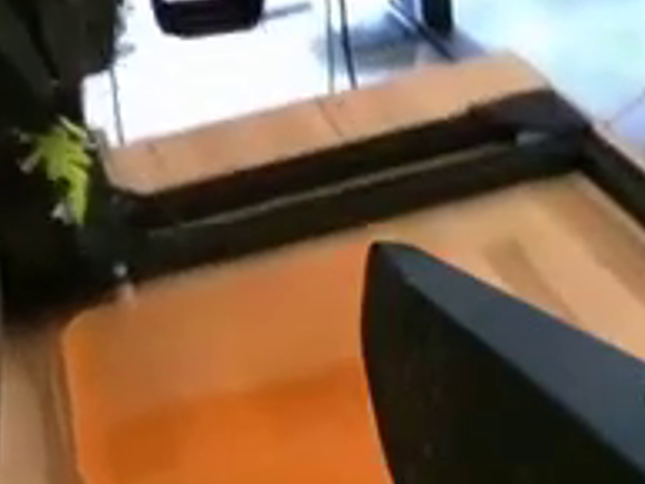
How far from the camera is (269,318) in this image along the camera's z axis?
0.610 meters

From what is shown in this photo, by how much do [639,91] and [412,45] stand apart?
0.560 metres

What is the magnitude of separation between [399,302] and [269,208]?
0.640 m

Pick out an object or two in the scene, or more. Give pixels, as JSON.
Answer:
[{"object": "yellow-green trinket", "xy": [58, 171]}, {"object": "orange bin", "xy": [259, 455]}]

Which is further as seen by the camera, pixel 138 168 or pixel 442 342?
pixel 138 168

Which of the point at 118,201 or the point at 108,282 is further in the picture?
the point at 118,201

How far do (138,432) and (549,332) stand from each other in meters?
0.522

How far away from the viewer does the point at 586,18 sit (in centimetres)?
286.5

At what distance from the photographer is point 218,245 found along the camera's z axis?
28.01 inches

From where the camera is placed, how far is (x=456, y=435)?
91mm

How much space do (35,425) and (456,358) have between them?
54.5 centimetres

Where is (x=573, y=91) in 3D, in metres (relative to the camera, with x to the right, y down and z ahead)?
(0.543, -0.344, 2.563)

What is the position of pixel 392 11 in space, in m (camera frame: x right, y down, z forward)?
(0.181, -0.628, 2.987)

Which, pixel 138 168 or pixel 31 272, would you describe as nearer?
pixel 31 272

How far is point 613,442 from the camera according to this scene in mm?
73

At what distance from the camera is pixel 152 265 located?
69.9 cm

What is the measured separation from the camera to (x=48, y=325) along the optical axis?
26.57 inches

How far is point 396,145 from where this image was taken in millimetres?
785
